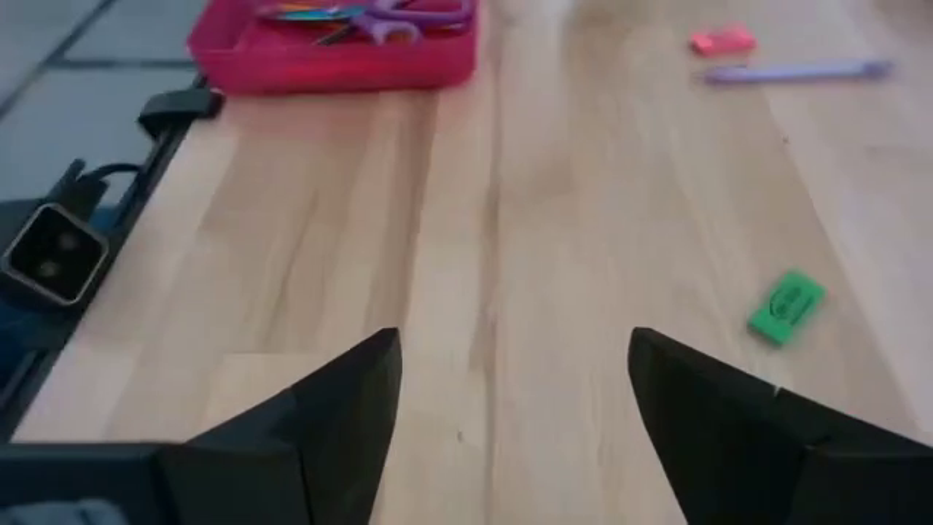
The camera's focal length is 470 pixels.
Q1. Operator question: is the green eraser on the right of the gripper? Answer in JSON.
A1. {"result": true}

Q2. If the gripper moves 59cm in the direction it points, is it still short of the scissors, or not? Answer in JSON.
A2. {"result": false}

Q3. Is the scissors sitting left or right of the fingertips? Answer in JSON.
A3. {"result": "left"}

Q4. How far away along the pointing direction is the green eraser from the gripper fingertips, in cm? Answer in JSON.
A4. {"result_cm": 12.2}

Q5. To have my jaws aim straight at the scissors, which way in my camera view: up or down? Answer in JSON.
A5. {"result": "up"}

